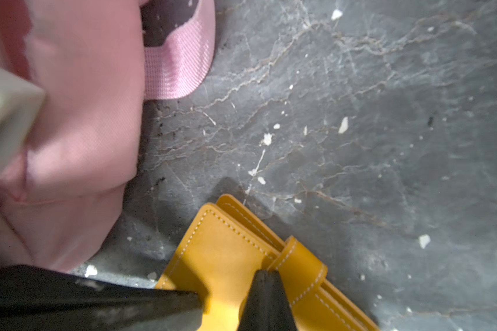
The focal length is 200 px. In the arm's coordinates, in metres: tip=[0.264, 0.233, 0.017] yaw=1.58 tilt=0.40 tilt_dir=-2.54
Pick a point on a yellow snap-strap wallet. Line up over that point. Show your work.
Yellow snap-strap wallet: pixel (229, 245)
Spot straight below the gripper: (272, 261)
Gap right in the picture ≈ -0.020 m
Gap up in the picture ≈ 0.012 m
Picture right, in the arm's axes = (cos(yaw), sin(yaw)) = (cos(1.58), sin(1.58)) = (-0.009, 1.000)
Picture up, in the arm's axes = (-sin(yaw), cos(yaw)) = (-1.000, -0.009)
Move = gap right × picture right + gap up × picture up = -0.020 × (-0.009, 1.000) + 0.012 × (-1.000, -0.009) = (-0.012, -0.020) m
Target = tip + move = (0.264, 0.233) + (-0.012, -0.020) = (0.252, 0.213) m
Distance to move = √((-0.012)² + (-0.020)²) = 0.023 m
Already lined up (within 0.02 m)? 0.023 ≥ 0.02, so no
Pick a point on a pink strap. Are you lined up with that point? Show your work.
Pink strap: pixel (178, 62)
Spot straight below the gripper: (272, 261)
Gap right in the picture ≈ -0.043 m
Gap up in the picture ≈ 0.095 m
Picture right, in the arm's axes = (cos(yaw), sin(yaw)) = (cos(1.58), sin(1.58)) = (-0.009, 1.000)
Picture up, in the arm's axes = (-sin(yaw), cos(yaw)) = (-1.000, -0.009)
Move = gap right × picture right + gap up × picture up = -0.043 × (-0.009, 1.000) + 0.095 × (-1.000, -0.009) = (-0.095, -0.044) m
Target = tip + move = (0.264, 0.233) + (-0.095, -0.044) = (0.169, 0.189) m
Distance to move = √((-0.095)² + (-0.044)²) = 0.105 m
Lined up (within 0.02 m)? 0.105 ≥ 0.02, so no
